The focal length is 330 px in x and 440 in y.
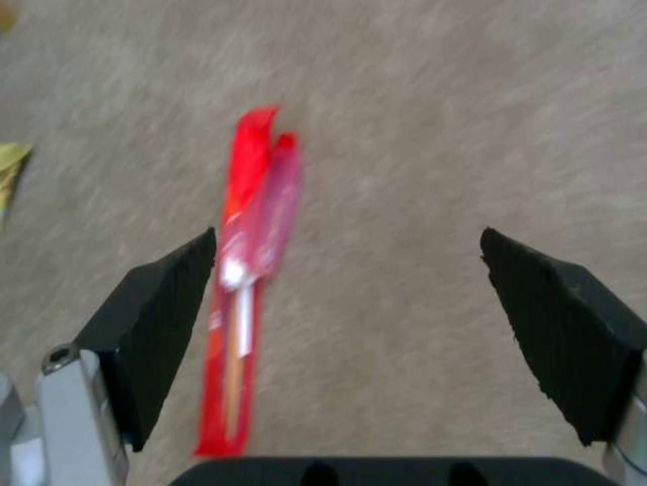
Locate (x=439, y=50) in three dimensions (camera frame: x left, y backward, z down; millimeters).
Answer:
(-121, -352, -155)

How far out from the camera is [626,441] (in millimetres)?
70

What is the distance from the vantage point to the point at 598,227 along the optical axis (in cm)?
27.1

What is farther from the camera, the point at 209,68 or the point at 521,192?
the point at 209,68

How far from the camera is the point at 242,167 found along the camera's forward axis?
0.950 ft

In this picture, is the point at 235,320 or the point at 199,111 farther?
the point at 199,111

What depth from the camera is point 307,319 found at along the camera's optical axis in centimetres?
28.6

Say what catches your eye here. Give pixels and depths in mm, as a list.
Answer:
- yellow scrap (10, 169): 374 mm

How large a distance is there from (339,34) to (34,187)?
384mm

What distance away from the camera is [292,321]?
0.943ft

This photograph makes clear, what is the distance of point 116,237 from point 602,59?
0.508 m

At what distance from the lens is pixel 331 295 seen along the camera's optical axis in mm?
289

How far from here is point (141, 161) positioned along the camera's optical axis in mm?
370

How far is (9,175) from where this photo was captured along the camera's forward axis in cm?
37.4

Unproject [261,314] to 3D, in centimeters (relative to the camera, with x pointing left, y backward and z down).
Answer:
(5.8, -29.3, 4.9)

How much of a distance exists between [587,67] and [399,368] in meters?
0.288

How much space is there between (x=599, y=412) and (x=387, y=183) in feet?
0.815
